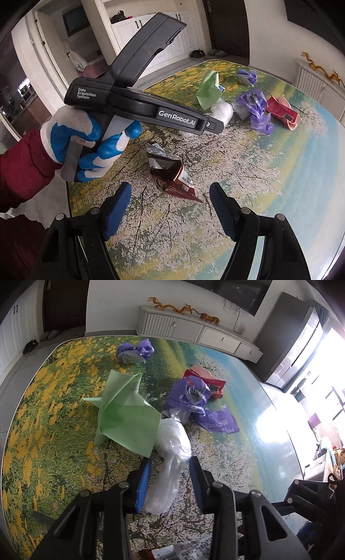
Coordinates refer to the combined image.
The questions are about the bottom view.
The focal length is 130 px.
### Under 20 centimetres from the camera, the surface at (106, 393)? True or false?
true

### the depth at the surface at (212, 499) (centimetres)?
Approximately 6.8 centimetres.

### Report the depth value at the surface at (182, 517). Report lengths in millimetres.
Estimated at 107 millimetres.

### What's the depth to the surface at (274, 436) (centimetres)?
21.8 centimetres or so.

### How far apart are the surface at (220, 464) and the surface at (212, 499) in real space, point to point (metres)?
My estimate is 0.090 metres.

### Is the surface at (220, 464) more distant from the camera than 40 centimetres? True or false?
false

